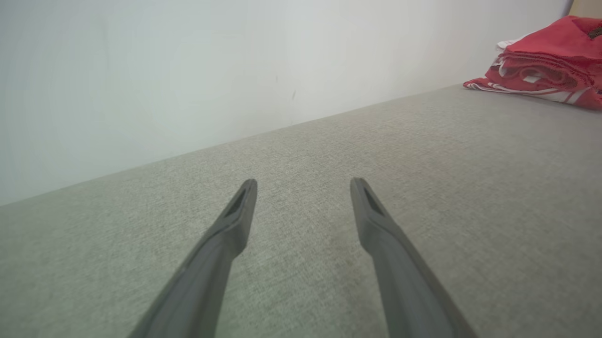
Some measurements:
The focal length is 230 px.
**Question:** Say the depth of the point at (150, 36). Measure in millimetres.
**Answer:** The estimated depth of the point at (150, 36) from the camera is 313mm.

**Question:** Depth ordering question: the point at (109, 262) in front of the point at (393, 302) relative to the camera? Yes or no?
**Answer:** no

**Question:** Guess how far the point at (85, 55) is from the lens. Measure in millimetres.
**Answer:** The distance between the camera and the point at (85, 55) comes out to 287mm.

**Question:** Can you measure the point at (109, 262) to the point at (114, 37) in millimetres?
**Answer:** The distance from the point at (109, 262) to the point at (114, 37) is 330mm.

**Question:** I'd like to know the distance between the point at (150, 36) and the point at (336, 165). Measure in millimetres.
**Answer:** Measured point to point, the point at (150, 36) and the point at (336, 165) are 333mm apart.

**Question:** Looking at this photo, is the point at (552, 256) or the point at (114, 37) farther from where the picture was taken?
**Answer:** Of the point at (552, 256) and the point at (114, 37), the one sitting further away is the point at (114, 37).

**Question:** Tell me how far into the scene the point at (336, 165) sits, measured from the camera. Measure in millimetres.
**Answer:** Relative to the camera, the point at (336, 165) sits at a depth of 190mm.

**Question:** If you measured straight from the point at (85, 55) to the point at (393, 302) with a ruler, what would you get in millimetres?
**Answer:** Going straight from the point at (85, 55) to the point at (393, 302) covers 434mm.

